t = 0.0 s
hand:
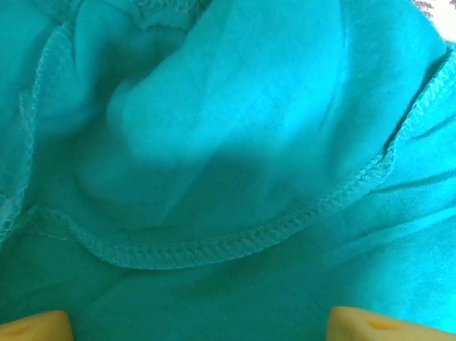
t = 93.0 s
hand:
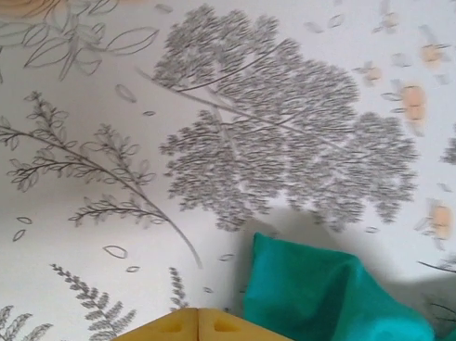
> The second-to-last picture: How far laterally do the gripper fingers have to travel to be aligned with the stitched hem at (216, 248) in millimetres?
5 to the right
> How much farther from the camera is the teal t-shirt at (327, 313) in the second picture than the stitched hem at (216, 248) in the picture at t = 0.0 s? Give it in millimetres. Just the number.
50
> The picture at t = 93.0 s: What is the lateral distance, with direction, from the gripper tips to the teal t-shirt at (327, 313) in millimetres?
53 to the right
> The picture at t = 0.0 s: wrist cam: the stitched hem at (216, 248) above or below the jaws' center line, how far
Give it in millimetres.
17 up
